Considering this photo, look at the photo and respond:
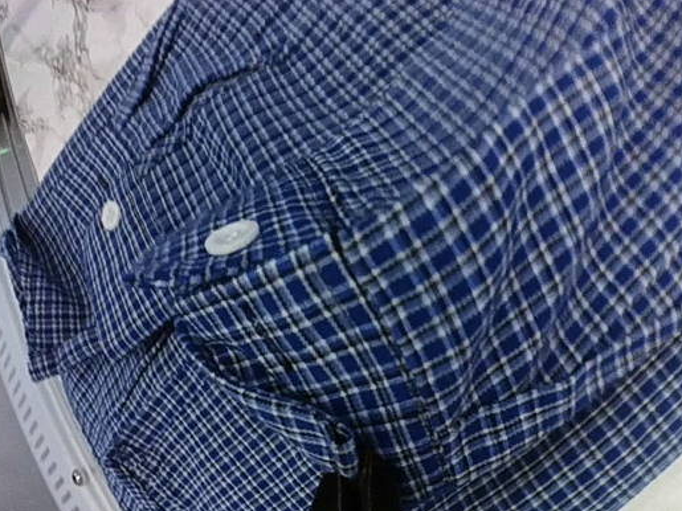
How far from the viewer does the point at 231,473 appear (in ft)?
0.523

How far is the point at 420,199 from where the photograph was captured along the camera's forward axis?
0.302ft

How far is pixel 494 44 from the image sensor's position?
11.5cm

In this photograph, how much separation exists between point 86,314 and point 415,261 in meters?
0.178

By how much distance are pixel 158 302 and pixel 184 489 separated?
3.19 inches

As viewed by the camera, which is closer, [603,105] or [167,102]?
[603,105]

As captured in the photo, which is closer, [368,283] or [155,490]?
[368,283]

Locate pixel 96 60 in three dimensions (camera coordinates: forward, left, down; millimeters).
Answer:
(248, 158, -127)

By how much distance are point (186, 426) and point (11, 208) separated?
9.19 inches

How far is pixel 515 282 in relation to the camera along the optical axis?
103 mm

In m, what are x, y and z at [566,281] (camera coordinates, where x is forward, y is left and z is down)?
(0.104, -0.056, 0.006)

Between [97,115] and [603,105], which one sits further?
[97,115]

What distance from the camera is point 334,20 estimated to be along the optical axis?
159 millimetres

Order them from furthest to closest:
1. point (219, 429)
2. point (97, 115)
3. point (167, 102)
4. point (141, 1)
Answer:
point (141, 1)
point (97, 115)
point (167, 102)
point (219, 429)

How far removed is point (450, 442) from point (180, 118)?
0.524ft

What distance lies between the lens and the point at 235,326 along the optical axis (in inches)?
4.14

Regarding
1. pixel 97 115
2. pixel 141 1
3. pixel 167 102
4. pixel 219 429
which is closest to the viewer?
pixel 219 429

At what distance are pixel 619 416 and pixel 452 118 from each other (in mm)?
93

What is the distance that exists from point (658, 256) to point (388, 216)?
0.076m

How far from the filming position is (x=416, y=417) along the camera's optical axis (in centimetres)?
10.1

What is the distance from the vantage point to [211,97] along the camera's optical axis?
0.554 ft

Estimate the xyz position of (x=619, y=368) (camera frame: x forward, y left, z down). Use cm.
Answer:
(10.4, -7.4, 3.0)

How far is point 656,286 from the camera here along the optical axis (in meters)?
0.101
